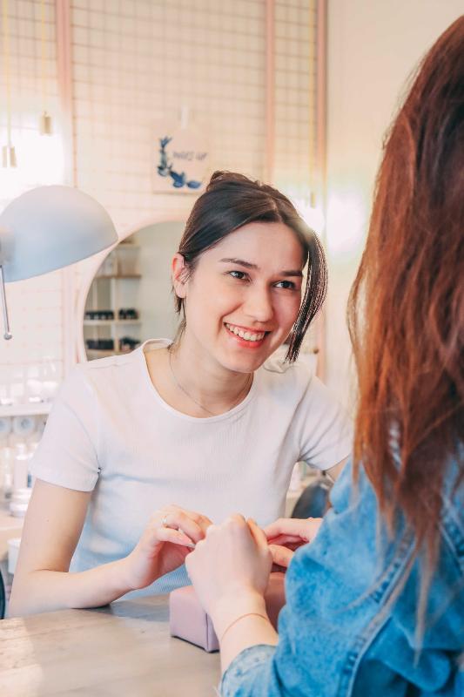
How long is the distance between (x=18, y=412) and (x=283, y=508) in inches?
61.7

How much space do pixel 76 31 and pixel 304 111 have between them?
98 centimetres

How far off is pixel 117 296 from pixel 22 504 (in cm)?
84

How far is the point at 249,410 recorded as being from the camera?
1548mm

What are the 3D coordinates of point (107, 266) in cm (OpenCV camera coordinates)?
(-47, -31, 298)

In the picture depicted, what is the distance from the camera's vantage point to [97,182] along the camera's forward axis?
2.95 meters

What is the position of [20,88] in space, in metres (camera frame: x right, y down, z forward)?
(-0.75, -0.92, 2.79)

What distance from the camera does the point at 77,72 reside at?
290 cm

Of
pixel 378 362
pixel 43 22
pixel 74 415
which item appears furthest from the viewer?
pixel 43 22

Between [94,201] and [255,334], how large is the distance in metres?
0.38

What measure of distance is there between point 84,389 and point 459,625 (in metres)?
0.97

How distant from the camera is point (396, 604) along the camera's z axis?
1.88ft

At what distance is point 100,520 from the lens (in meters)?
1.45

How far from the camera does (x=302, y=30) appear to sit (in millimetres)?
3266

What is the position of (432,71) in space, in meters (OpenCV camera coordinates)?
(0.15, -0.20, 0.57)

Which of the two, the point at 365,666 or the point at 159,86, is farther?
the point at 159,86

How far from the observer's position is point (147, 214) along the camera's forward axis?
9.96ft

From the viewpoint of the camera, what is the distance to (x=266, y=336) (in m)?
1.47

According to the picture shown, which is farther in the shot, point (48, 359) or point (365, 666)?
point (48, 359)

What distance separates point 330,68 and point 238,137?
53 cm

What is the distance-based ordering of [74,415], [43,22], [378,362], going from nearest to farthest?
1. [378,362]
2. [74,415]
3. [43,22]

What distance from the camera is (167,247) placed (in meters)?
3.05

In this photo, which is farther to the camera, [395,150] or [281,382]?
[281,382]
